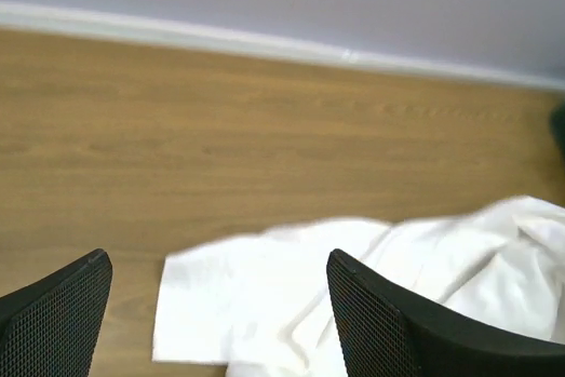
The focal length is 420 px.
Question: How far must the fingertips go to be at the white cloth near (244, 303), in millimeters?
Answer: That's about 275 mm.

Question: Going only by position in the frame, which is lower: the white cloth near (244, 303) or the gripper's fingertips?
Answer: In the frame, the white cloth near (244, 303) appears lower than the gripper's fingertips.

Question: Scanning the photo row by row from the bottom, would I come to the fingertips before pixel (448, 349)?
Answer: No.

